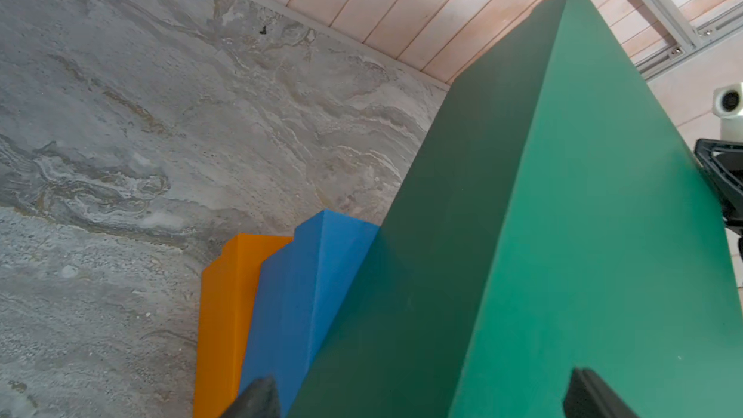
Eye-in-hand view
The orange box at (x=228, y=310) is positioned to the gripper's left.
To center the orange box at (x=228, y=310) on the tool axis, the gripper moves 15.4 cm to the left and 15.3 cm down.
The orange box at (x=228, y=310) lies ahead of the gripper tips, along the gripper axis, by 17.0 cm.
